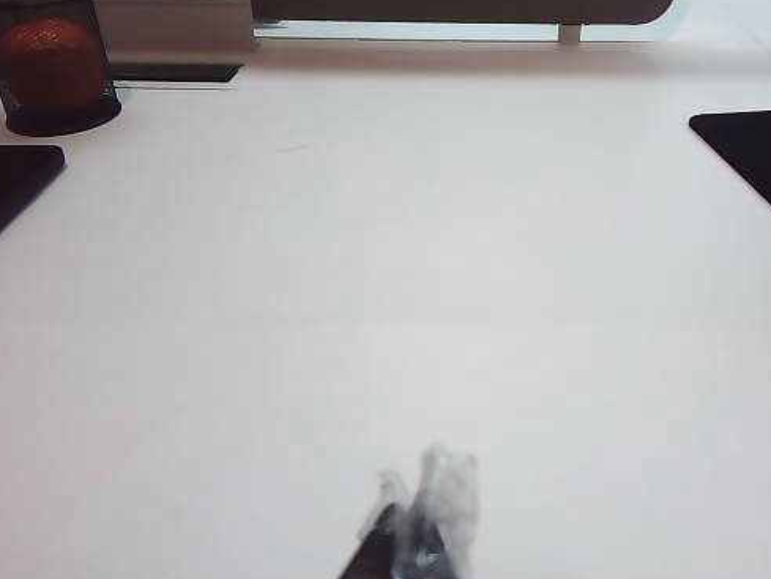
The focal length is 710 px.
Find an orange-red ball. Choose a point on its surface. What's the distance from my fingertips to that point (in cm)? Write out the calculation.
Where the fingertips would meet: pixel (407, 519), depth ≈ 9.6 cm
Orange-red ball: pixel (48, 54), depth ≈ 52.4 cm
Forward = object depth − fingertip depth = 52.4 − 9.6 = 42.8 cm
Right of the fingertips ≈ -30.1 cm
Down from the fingertips ≈ -17.3 cm
Straight-line distance = √(forward² + right² + down²) = √(42.8² + (-30.1)² + (-17.3)²) = 55.1 cm
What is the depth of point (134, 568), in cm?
24.4
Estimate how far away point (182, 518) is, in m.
0.261
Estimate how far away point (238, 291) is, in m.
0.379
